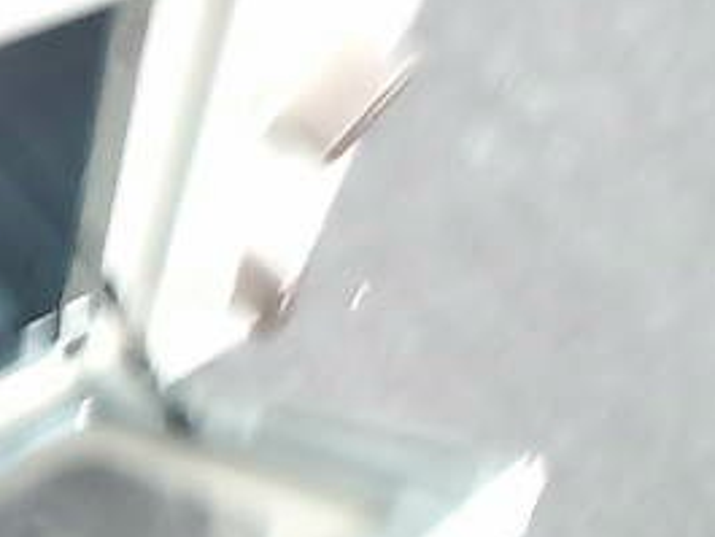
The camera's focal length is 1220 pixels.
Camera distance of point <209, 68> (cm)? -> Roughly 25.8 cm.
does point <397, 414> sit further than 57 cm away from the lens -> No.
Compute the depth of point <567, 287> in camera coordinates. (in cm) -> Roughly 48.9 cm.
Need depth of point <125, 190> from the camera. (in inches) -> Roughly 11.0 in.
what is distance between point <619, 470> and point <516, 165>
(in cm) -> Roughly 14.4 cm.
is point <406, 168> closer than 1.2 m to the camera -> Yes.
